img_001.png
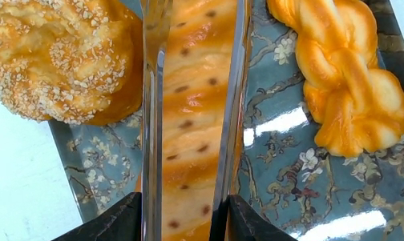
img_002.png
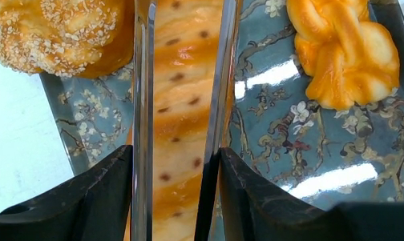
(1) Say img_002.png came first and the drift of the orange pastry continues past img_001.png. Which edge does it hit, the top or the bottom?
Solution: the bottom
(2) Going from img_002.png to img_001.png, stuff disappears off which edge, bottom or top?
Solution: bottom
